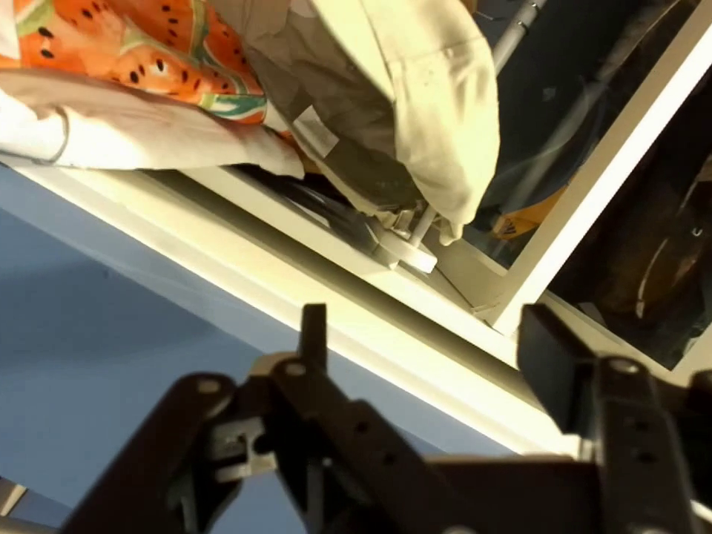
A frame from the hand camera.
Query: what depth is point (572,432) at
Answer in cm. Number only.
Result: 13.9
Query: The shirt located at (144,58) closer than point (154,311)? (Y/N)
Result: N
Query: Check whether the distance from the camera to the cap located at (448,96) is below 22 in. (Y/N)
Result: Y
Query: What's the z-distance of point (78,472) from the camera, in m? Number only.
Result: 0.265
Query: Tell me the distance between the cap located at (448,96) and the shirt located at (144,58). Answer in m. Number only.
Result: 0.161
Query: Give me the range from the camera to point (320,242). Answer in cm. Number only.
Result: 41.7
